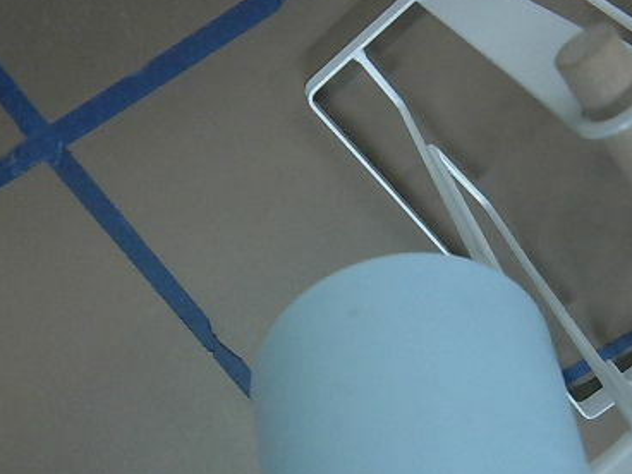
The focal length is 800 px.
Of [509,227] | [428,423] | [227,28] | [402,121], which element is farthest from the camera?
[509,227]

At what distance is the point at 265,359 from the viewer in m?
0.167

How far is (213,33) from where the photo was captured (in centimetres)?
31.8

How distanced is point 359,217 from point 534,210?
0.268ft

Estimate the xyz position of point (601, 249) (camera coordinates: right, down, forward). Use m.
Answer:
(0.138, 0.006, 0.376)

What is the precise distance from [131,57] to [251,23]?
0.156ft

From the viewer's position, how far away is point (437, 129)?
1.122 feet

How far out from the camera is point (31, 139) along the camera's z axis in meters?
0.327

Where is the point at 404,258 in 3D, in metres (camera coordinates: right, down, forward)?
(0.018, 0.004, 0.160)

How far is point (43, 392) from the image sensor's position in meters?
0.374

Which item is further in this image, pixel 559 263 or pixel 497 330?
pixel 559 263

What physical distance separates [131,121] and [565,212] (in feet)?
0.639

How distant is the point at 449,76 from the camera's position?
334 millimetres

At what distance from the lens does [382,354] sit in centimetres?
14.6

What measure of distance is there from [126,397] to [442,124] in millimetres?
193

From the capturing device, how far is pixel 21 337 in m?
0.361

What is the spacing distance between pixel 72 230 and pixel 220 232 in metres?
0.060

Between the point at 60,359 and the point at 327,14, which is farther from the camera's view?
the point at 60,359

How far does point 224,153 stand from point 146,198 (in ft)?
0.122

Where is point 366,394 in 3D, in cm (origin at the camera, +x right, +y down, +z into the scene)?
(0.9, 2.8, 14.1)

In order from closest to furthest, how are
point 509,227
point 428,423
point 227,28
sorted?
point 428,423 < point 227,28 < point 509,227

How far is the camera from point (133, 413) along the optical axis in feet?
1.259
